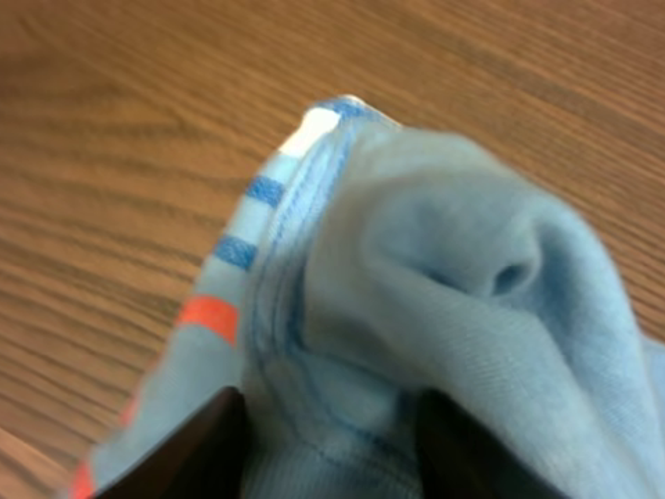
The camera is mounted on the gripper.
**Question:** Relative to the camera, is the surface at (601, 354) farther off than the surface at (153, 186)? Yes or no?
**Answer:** No.

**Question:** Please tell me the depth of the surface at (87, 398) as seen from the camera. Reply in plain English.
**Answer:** Relative to the camera, the surface at (87, 398) sits at a depth of 0.145 m.

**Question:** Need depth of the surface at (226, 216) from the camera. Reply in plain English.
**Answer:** The distance between the lens and the surface at (226, 216) is 0.161 m.

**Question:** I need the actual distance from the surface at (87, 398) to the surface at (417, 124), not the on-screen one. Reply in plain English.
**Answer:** The distance from the surface at (87, 398) to the surface at (417, 124) is 0.151 m.

